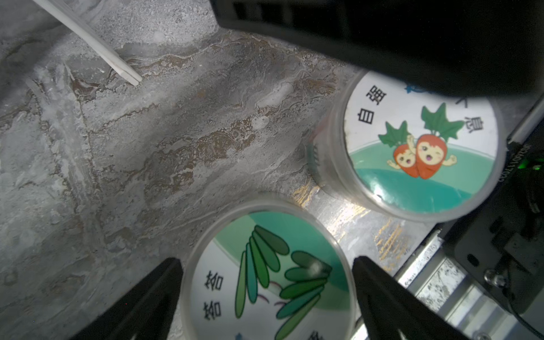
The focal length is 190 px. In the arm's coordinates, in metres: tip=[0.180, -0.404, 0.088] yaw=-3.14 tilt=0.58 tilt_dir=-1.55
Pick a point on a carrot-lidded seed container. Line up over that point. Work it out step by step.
Carrot-lidded seed container: at (269, 286)
Spot straight below the gripper: (268, 267)
Offset right in the picture ≈ 0.001 m
Offset up in the picture ≈ -0.002 m
Picture right, in the arm's axes = (cos(yaw), sin(yaw)) = (cos(-3.14), sin(-3.14)) = (-1.000, -0.002)
Picture up, in the arm's axes = (-sin(yaw), cos(yaw)) = (0.002, -1.000)
Move = offset right × picture right + offset up × picture up = 0.001 × (-1.000, -0.002) + (-0.002) × (0.002, -1.000) = (-0.001, 0.002) m
Goal = tip + move = (0.180, -0.404) + (-0.001, 0.002) = (0.179, -0.402) m
Distance to move = √((-0.001)² + 0.002²) = 0.002 m
Lined up before the move (within 0.02 m)? 0.002 < 0.02, so yes
